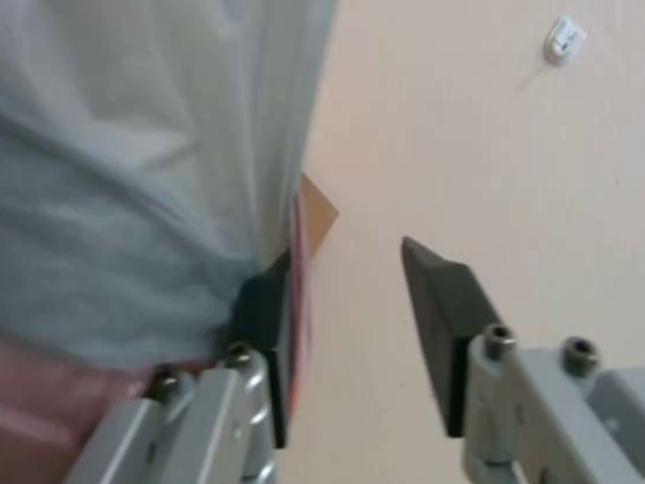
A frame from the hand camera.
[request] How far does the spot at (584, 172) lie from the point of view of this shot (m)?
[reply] 0.592 m.
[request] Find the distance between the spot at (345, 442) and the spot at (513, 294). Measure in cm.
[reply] 33.2 cm.
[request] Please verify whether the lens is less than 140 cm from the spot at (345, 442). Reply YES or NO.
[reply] YES.
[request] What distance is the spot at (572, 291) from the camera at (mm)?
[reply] 594 mm.
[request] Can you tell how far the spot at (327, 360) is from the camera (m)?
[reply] 0.658 m.
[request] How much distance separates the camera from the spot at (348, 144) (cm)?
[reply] 65.3 cm.
